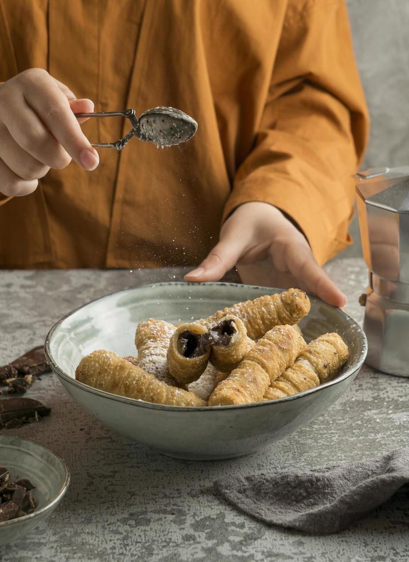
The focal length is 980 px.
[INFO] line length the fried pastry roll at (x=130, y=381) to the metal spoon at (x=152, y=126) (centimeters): 22
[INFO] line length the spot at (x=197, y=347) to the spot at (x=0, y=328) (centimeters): 33
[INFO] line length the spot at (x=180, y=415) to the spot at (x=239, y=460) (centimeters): 10
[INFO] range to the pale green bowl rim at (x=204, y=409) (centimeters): 64
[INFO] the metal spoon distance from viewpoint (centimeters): 78
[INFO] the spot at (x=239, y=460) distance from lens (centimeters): 72
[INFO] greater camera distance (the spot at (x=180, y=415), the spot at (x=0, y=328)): spot at (x=0, y=328)
